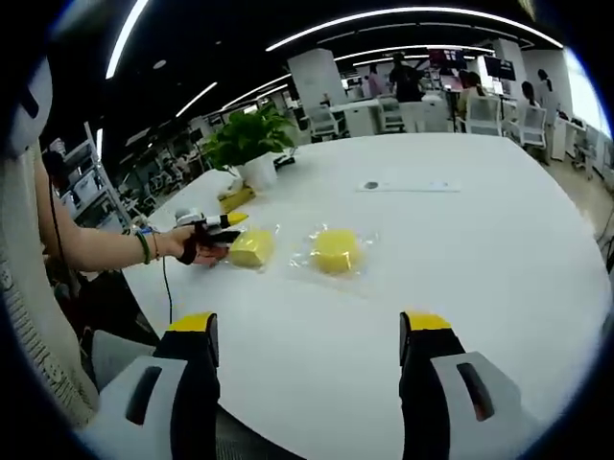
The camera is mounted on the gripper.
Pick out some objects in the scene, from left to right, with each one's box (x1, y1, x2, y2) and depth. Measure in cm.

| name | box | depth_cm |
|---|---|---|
| white office chair | [149, 174, 164, 194] | 441.7 |
| black computer monitor | [189, 129, 203, 144] | 433.0 |
| green potted plant | [205, 104, 294, 190] | 61.0 |
| yellow box | [219, 186, 255, 214] | 69.7 |
| yellow sponge in plastic | [228, 230, 274, 267] | 41.0 |
| black computer monitor | [287, 79, 300, 101] | 469.4 |
| white office chair | [305, 105, 345, 138] | 312.3 |
| yellow sponge in plastic | [312, 229, 362, 273] | 33.7 |
| white office chair | [378, 96, 405, 132] | 253.5 |

